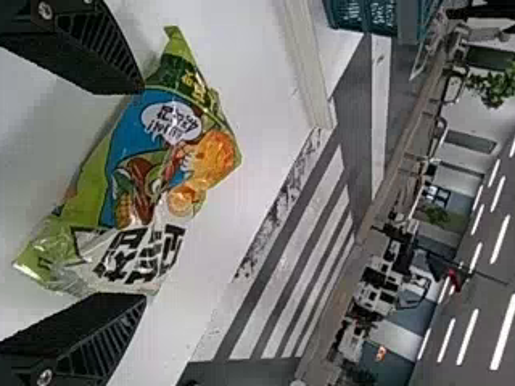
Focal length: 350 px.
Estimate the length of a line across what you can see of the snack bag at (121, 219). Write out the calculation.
Actual size ≈ 19.9 cm
Endpoints: (74, 294), (208, 87)
Size in the image = √((208 - 74)² + (294 - 87)²) = 247 px
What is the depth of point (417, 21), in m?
0.510
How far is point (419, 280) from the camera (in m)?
10.895
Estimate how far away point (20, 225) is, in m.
0.261
